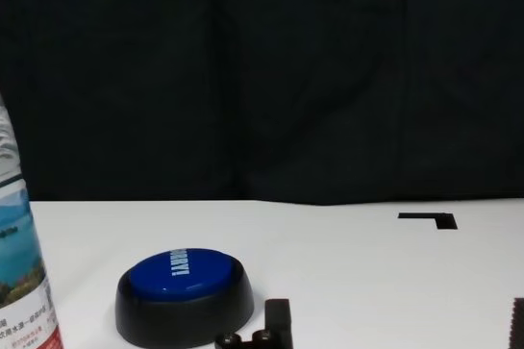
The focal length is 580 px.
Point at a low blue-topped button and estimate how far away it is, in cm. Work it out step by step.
Location: (175, 275)
Opposite edges: (130, 278), (231, 272)
Size in the image = √((231 − 130)² + (278 − 272)²) = 101 px
Actual size ≈ 6.2 cm
Distance from the camera = focal length × actual size ÷ size in the image = 580 × 6.2 ÷ 101 = 35.6 cm
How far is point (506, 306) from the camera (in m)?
0.362
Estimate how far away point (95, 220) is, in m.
0.581
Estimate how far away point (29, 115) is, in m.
0.603
